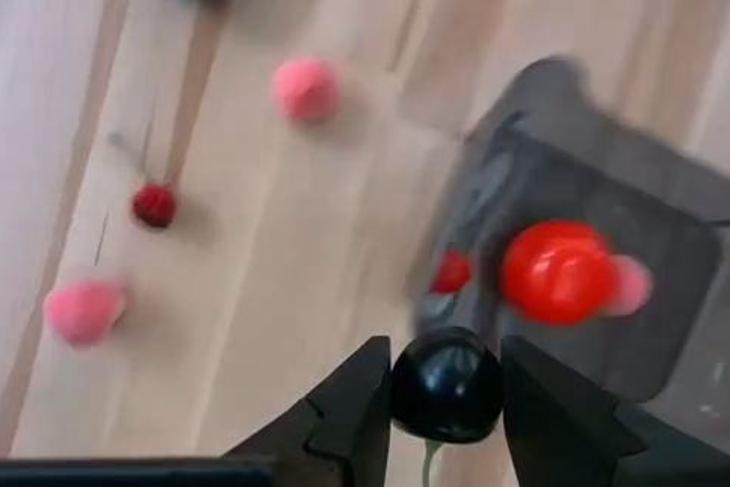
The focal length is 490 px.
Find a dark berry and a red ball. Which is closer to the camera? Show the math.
Dark berry: at (448, 384), depth ≈ 10.0 cm
Red ball: at (556, 271), depth ≈ 24.1 cm
Comparison: 10.0 < 24.1
Closer to the camera: dark berry
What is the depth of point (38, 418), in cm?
25.1
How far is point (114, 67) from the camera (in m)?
0.239
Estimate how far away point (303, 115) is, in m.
0.249
